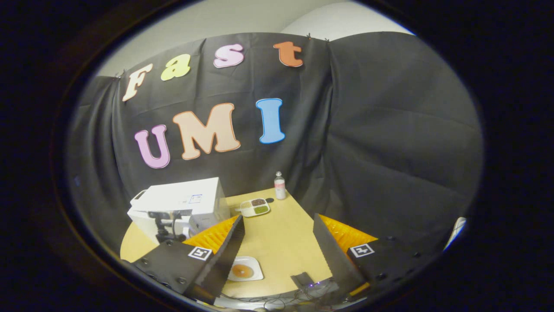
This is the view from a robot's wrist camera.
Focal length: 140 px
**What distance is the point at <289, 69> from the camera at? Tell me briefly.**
0.694 m.

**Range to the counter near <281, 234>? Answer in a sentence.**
The depth is 0.519 m.

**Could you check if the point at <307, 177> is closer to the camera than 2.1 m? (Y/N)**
Y

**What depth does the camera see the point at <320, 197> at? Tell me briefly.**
Roughly 1.024 m from the viewpoint.

